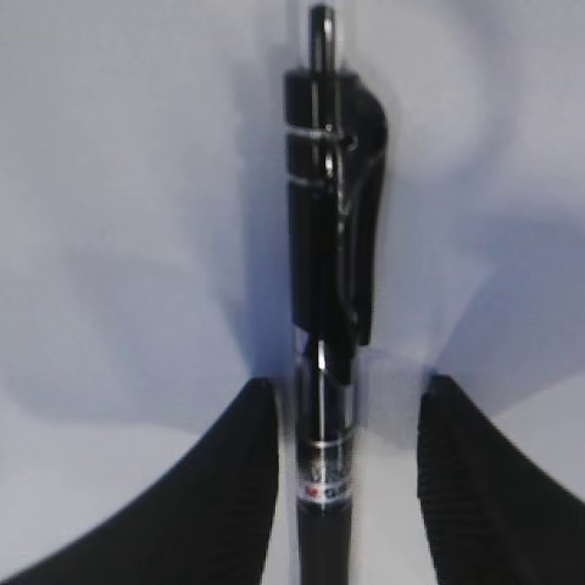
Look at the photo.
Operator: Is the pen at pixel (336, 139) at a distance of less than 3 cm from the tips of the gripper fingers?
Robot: no
